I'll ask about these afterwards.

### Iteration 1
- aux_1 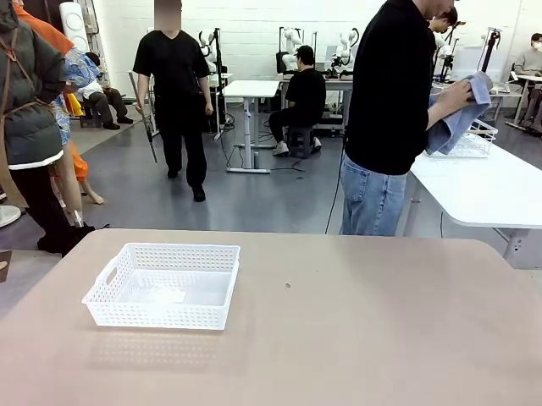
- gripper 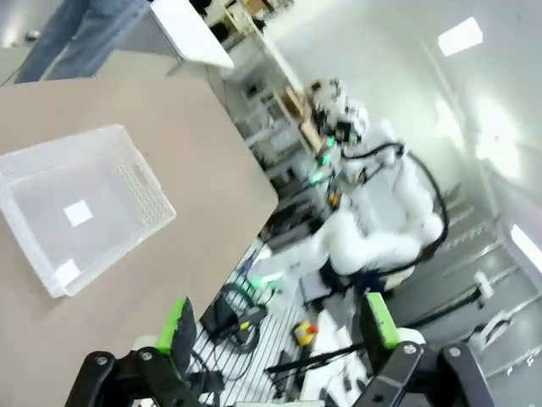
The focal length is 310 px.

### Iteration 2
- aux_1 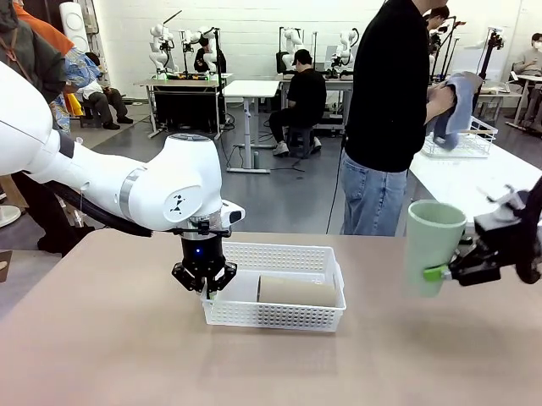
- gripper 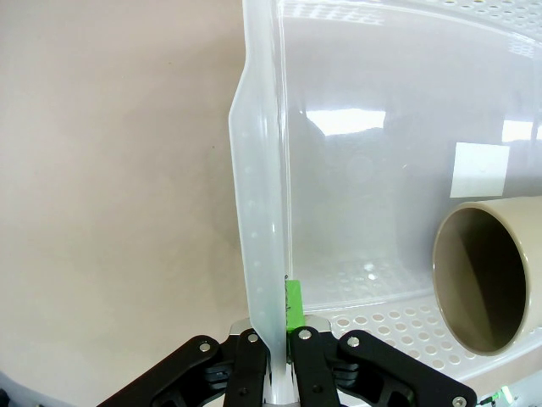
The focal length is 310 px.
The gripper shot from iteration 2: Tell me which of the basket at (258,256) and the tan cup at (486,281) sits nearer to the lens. That's the basket.
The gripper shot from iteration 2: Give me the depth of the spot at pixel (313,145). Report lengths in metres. Depth: 0.16m.
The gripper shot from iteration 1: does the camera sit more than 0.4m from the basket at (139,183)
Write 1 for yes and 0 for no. 1
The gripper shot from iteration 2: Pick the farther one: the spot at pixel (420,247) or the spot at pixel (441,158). It's the spot at pixel (420,247).
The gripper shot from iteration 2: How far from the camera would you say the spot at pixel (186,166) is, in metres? About 0.17m from the camera.
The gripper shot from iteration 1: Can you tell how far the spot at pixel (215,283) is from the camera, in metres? Around 0.68m.
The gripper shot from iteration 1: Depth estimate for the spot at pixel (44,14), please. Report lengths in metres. 1.40m.
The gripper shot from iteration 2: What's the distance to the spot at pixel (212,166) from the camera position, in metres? About 0.17m.
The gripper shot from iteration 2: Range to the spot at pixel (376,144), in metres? Close to 0.16m.
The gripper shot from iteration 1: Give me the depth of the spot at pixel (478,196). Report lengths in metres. About 3.78m.
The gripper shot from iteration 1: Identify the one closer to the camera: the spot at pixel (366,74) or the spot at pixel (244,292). The spot at pixel (244,292) is closer to the camera.
